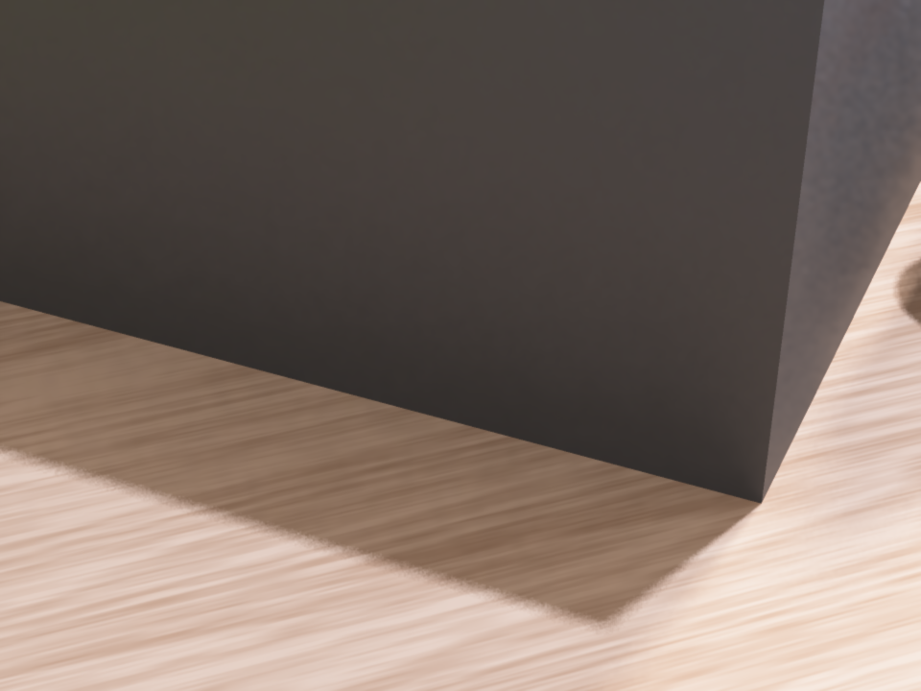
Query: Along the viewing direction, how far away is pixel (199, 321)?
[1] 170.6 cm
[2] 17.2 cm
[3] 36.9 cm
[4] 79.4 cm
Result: [4]
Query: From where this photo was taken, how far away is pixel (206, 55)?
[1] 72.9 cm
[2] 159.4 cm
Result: [1]
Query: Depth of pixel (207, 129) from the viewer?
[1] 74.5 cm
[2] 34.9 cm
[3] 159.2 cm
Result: [1]
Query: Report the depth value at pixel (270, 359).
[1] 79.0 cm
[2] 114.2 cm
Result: [1]
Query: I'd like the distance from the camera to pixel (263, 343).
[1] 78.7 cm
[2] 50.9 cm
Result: [1]
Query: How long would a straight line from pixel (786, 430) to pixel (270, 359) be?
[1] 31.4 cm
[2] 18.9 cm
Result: [2]
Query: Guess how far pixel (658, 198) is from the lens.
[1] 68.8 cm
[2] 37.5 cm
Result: [1]
